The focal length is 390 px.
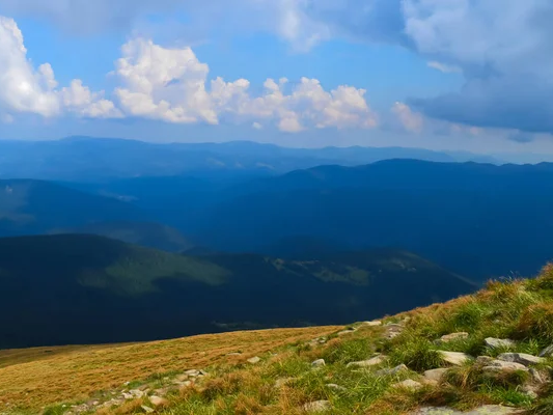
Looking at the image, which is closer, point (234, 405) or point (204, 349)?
point (234, 405)

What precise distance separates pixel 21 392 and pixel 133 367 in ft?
24.0

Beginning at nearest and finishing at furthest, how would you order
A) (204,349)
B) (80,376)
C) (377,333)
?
(377,333) < (80,376) < (204,349)

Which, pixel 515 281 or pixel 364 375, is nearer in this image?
pixel 364 375

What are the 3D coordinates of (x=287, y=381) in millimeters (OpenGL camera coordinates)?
(297, -4568, -10376)

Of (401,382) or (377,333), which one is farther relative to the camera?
(377,333)

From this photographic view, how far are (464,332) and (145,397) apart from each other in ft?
35.5

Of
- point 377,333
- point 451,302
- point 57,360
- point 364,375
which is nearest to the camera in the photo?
point 364,375

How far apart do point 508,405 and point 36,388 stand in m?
30.9

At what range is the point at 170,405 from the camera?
11.6 metres

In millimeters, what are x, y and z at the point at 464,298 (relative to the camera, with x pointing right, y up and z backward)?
(8544, -4133, -18005)

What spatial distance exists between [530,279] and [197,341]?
38402 mm

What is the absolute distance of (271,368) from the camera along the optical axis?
12.4 metres

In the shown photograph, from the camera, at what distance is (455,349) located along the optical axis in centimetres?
1086

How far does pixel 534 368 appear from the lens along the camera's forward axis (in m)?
7.85

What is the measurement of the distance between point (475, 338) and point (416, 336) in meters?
2.22

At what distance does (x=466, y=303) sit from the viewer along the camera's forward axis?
51.0 feet

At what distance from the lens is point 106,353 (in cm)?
5181

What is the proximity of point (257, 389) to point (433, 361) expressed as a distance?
4517 mm

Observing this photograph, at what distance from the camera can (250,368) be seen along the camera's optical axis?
45.9ft

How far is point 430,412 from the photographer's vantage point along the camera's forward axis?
7203mm

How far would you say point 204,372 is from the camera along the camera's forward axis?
20.5m

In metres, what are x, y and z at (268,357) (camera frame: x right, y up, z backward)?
(-0.40, -7.16, -18.84)
